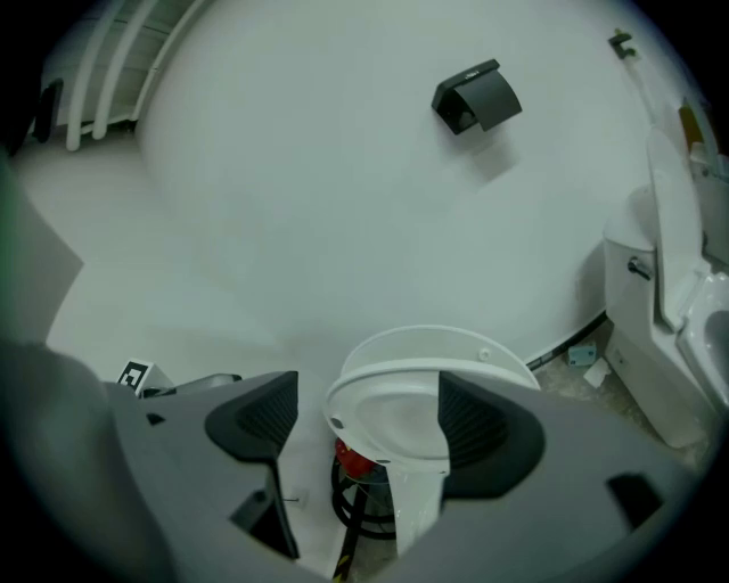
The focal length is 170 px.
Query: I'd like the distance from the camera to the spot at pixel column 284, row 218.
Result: 49.1 cm.
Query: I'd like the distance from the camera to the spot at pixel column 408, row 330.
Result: 22.5 cm.
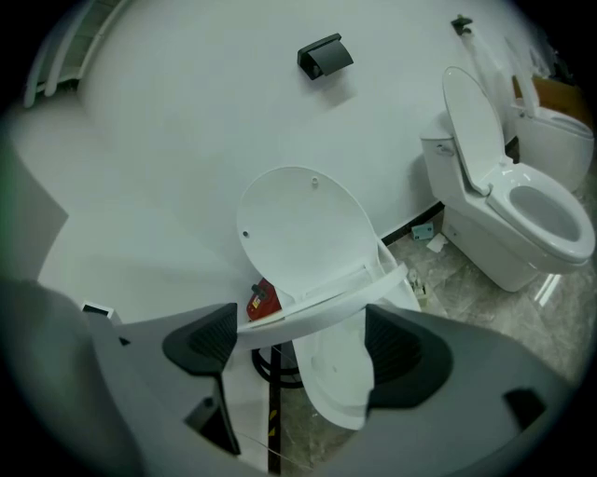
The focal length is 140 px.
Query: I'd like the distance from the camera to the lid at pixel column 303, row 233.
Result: 39.3 cm.
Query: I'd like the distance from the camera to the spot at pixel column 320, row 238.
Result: 39.1 cm.
